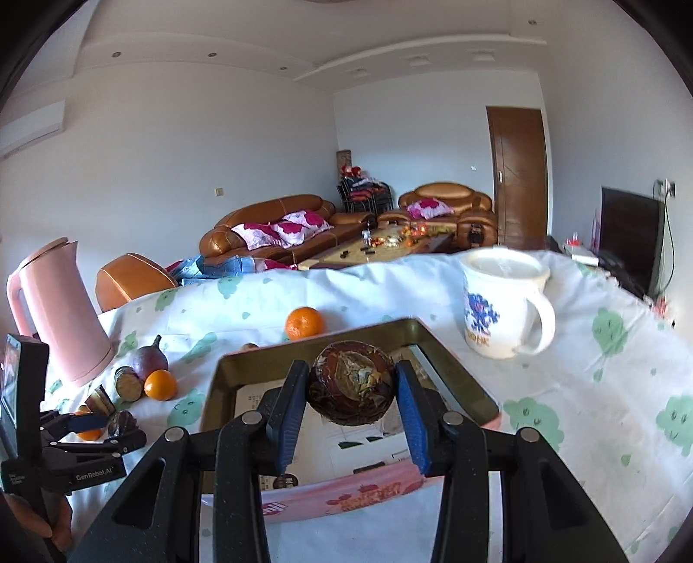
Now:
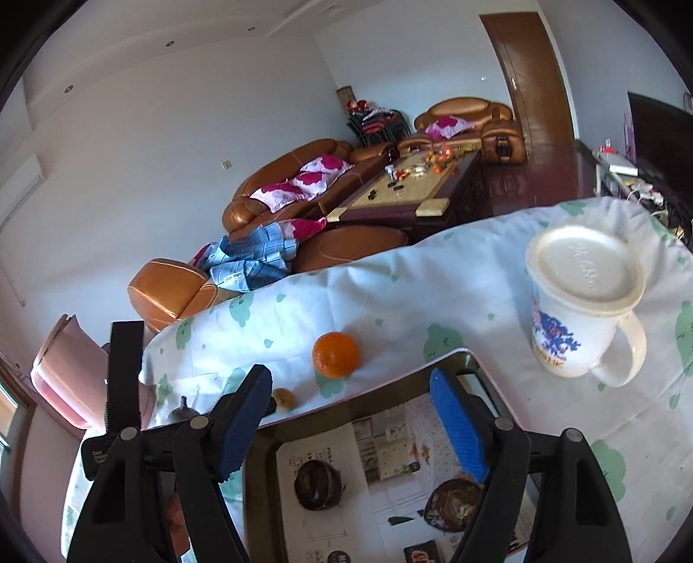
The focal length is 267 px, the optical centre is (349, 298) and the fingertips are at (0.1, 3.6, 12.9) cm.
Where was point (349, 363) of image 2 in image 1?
[316, 330]
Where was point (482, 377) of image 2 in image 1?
[423, 347]
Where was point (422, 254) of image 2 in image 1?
[385, 268]
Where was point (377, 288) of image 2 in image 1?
[347, 285]
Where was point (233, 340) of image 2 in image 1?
[214, 309]
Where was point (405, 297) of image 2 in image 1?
[367, 294]
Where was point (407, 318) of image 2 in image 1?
[367, 308]
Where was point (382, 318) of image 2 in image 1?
[346, 306]
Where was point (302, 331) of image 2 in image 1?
[278, 309]
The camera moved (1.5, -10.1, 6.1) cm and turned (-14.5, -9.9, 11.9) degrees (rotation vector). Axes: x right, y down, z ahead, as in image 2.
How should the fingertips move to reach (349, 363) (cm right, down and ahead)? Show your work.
In image 1: (316, 330)
Lens distortion: small
Without the rotation = (316, 330) rotated by (14.5, 9.9, -11.9) degrees = (362, 264)
Parallax in y = 264 - 363 = -99 px
Pixels from centre = 264 - 298 = -34 px
Depth = (focal length * move down - pixels from centre * move ahead) / parallax = (267 * (-10.1) - (-34) * 6.1) / (-99) = (-2696.7 - (-207.4)) / (-99) = -2489.3 / (-99) = 25.1 cm
Right of the camera: about 0.0 cm
Down from the camera: about 6.3 cm
Offset = (right, down, depth) - fingertips = (0.0, 6.3, 25.1) - (0.1, 3.6, 12.9) = (-0.1, 2.7, 12.2) cm
If I closed now, would that point be between the fingertips? no
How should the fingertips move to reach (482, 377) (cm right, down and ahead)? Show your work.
In image 1: (423, 347)
Lens distortion: too large to triangulate
Estimated depth: about 17.3 cm
Right of the camera: about 9.8 cm
Down from the camera: about 5.9 cm
Offset = (right, down, depth) - fingertips = (9.8, 5.9, 17.3) - (0.1, 3.6, 12.9) = (9.7, 2.3, 4.4) cm
If I closed now, would that point be between the fingertips? no
